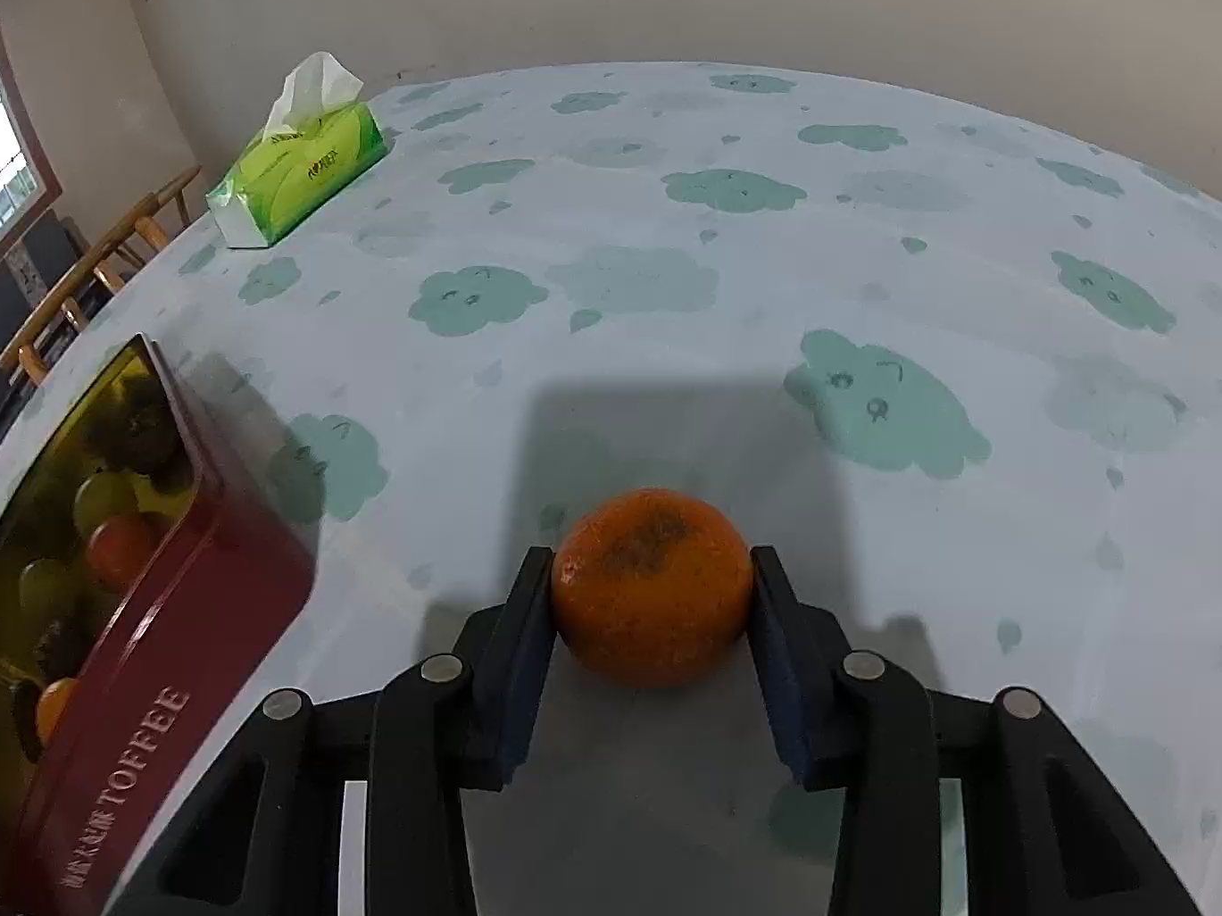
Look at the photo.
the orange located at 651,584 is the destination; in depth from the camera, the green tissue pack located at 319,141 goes closer
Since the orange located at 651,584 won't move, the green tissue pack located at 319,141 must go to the right in the image to meet it.
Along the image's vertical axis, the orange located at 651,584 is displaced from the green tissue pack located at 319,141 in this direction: down.
